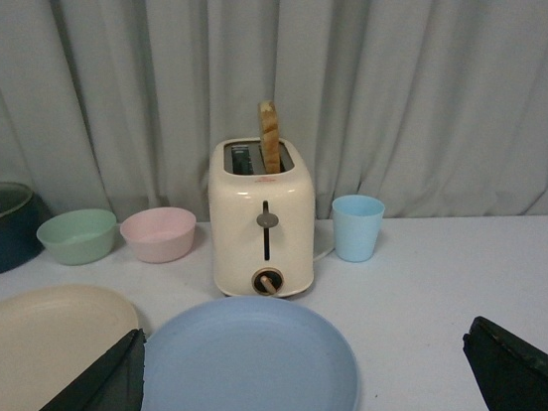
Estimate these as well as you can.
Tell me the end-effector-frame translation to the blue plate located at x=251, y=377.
left: 0.015 meters, then down: 0.258 meters, then forward: 0.210 meters
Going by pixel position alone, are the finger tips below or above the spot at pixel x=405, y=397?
above
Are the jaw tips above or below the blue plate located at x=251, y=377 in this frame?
above
